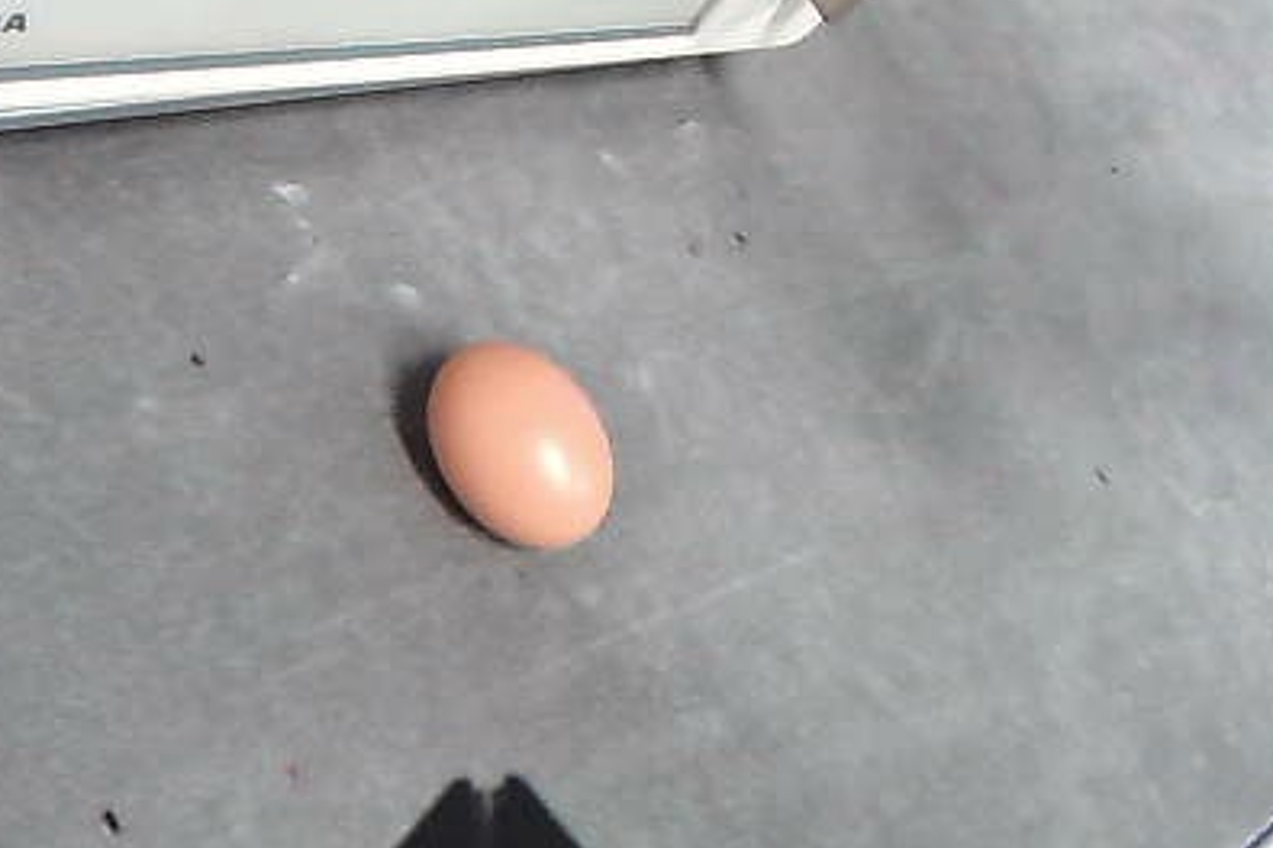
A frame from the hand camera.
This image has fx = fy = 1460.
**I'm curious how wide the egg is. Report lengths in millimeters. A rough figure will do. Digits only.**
44

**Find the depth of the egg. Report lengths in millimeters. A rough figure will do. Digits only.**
374

